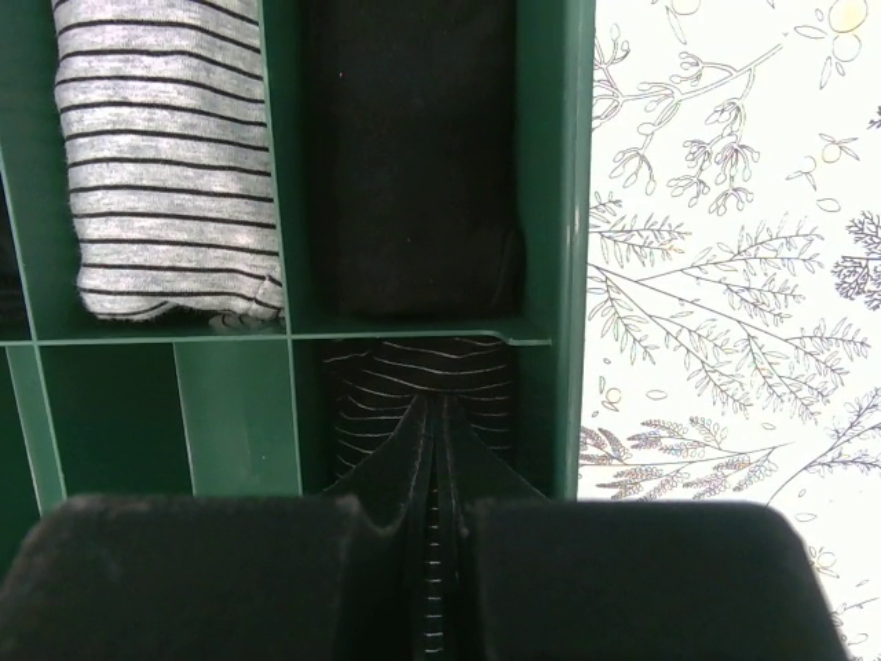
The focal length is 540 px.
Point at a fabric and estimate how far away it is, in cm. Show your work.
Position in the image: (410, 203)
Endpoints: (307, 161), (512, 155)
Apparent size = √((512 - 307)² + (161 - 155)²) = 205 px
Physical size ≈ 5.2 cm
Distance = focal length × physical size / apparent size = 540 × 5.2 / 205 = 13.7 cm
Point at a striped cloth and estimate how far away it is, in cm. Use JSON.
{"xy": [160, 76], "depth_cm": 11.9}
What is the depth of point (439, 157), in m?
0.130
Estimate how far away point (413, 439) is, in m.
0.108
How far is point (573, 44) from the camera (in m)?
0.100
